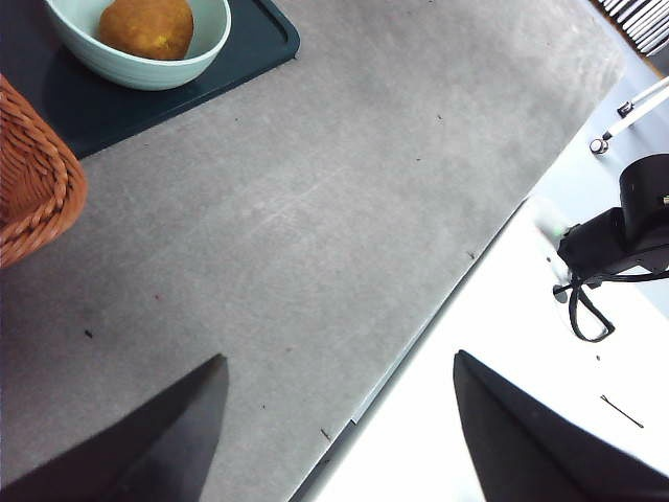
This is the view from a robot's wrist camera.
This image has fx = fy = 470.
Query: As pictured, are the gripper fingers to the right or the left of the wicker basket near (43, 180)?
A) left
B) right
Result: B) right
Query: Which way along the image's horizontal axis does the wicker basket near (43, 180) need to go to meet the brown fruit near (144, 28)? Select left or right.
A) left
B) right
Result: B) right
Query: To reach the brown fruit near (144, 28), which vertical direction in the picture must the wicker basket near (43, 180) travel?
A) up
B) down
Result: A) up
